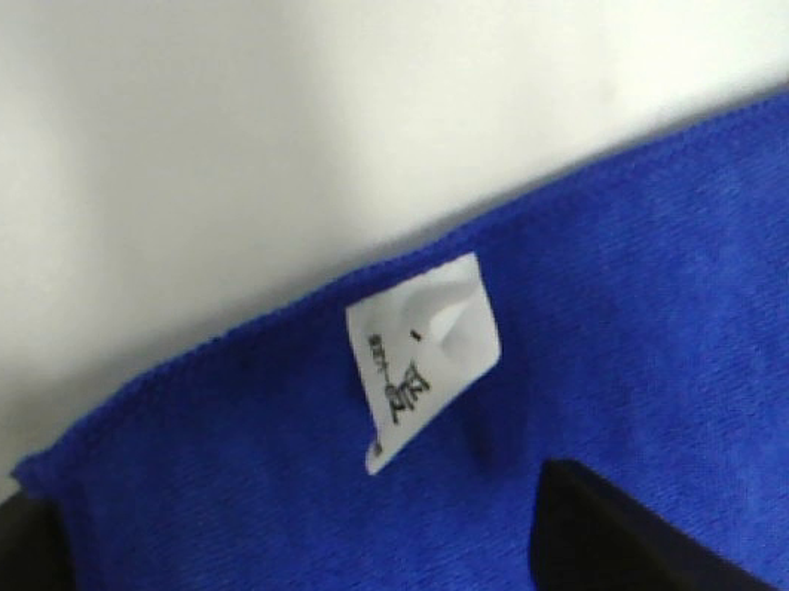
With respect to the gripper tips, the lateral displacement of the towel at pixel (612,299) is 6 cm to the right.
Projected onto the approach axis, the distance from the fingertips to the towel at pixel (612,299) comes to 3 cm.
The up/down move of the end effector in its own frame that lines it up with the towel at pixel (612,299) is 3 cm up.
